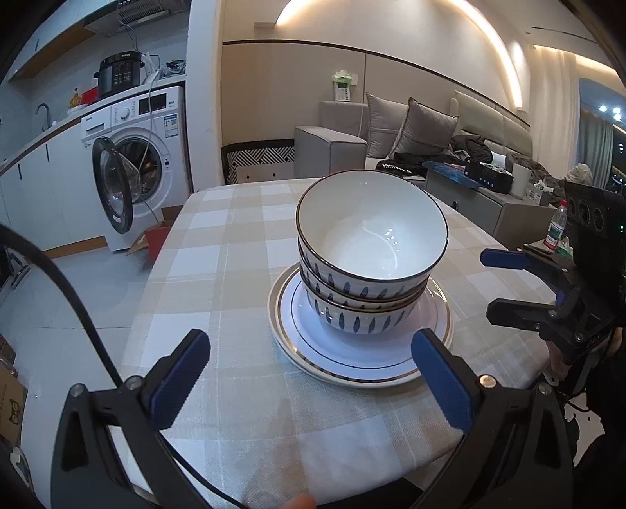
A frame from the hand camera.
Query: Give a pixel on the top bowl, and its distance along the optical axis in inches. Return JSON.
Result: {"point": [372, 235], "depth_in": 7.9}
